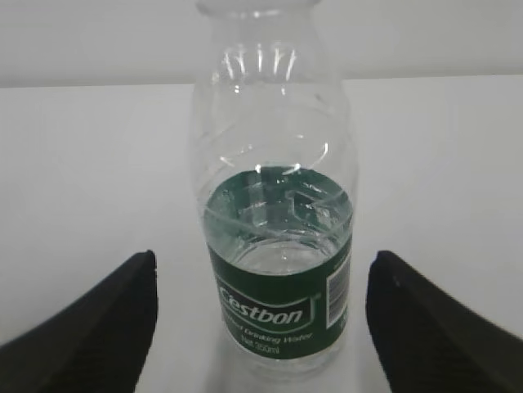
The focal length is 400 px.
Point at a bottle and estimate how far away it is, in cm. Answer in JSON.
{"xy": [273, 163], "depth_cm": 31.1}
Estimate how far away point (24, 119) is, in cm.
40.6
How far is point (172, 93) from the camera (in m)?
0.425
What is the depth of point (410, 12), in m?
0.370
